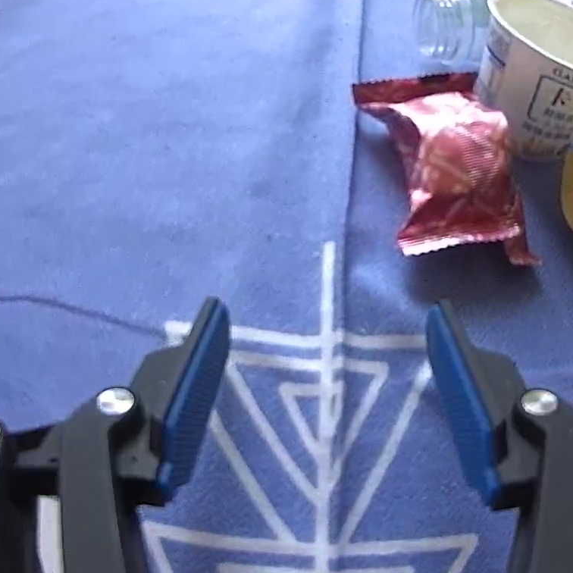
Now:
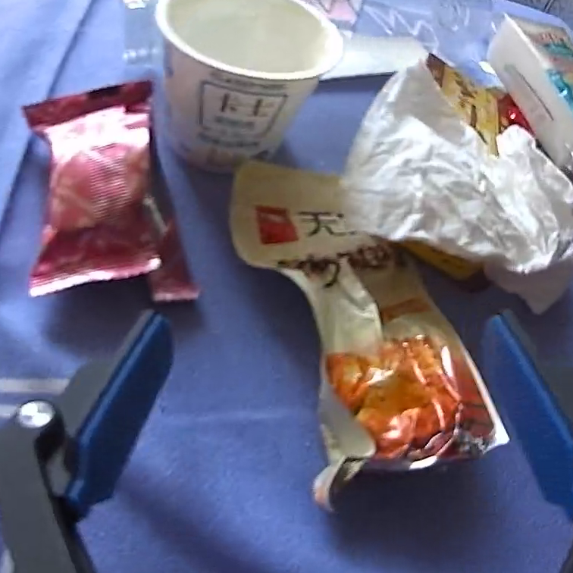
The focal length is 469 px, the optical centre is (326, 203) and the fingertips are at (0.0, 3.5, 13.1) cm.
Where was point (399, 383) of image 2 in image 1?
out of view
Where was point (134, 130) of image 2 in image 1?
[490, 112]
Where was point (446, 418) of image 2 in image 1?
out of view
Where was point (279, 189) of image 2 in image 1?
out of view
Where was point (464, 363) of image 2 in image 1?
out of view
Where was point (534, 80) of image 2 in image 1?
out of view
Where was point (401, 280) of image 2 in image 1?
out of view
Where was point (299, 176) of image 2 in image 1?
out of view
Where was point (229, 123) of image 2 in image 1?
[555, 116]
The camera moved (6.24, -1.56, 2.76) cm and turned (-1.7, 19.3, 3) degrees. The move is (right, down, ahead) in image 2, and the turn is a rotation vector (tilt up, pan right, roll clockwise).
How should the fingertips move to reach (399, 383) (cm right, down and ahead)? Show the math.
In image 1: out of view, so can't triangulate
Estimated depth: about 13.1 cm
Right of the camera: about 2.2 cm
Down from the camera: about 5.3 cm
Offset = (right, down, depth) - fingertips = (2.2, 5.3, 13.1) - (0.0, 3.5, 13.1) = (2.2, 1.8, 0.0) cm
Between the fingers? maybe
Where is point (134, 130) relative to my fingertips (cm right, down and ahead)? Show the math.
In image 1: (490, 112)
Lens distortion: too large to triangulate
Estimated depth: about 13.9 cm
Right of the camera: about -6.1 cm
Down from the camera: about -2.3 cm
Offset = (right, down, depth) - fingertips = (-6.1, -2.3, 13.9) - (0.0, 3.5, 13.1) = (-6.1, -5.8, 0.8) cm
Between the fingers? no
